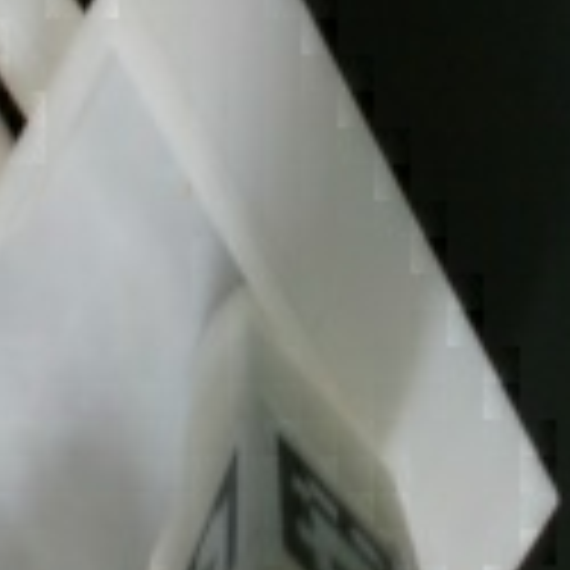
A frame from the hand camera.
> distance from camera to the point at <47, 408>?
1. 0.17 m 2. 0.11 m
1. 0.17 m
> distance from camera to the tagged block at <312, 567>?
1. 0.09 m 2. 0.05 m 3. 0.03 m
1. 0.09 m
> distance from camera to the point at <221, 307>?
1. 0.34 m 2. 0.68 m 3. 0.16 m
3. 0.16 m
